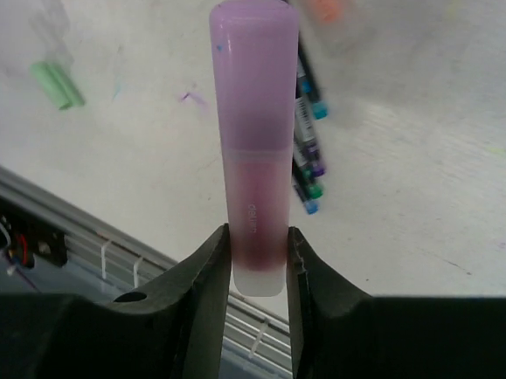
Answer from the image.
> Estimate the distance from the camera to the green cap at column 57, row 83. [inches]
about 11.2 inches
> Work out whether the purple cap at column 254, row 67 or the thin pens is the more distant one.
the thin pens
> From end to end, how long is the green cap at column 57, row 83 (inches)?
about 1.7 inches
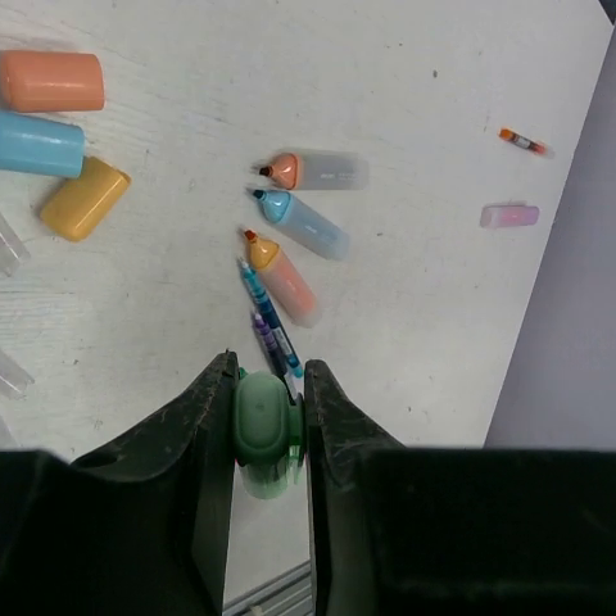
> Estimate the distance from the camera to the blue cap at column 30, row 141. [inches]
about 8.3 inches
> Work out whether the white table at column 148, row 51 or the green cap at column 263, row 430 is the more distant one.
the white table
